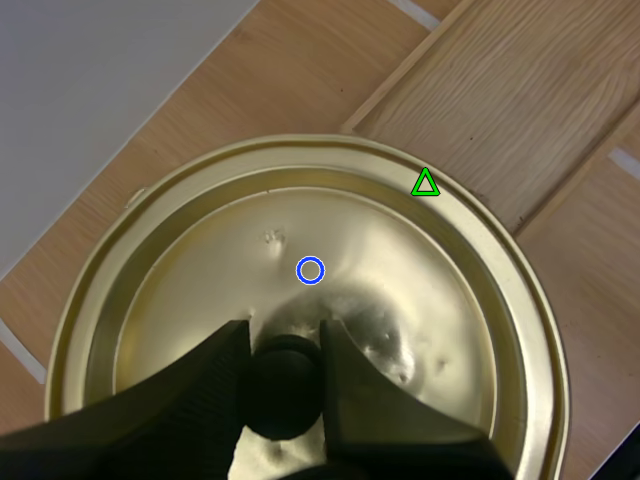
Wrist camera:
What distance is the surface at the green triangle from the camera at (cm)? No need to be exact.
roughly 14 centimeters
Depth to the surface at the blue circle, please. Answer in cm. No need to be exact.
roughly 15 centimeters
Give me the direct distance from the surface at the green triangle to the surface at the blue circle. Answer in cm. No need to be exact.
roughly 5 centimeters
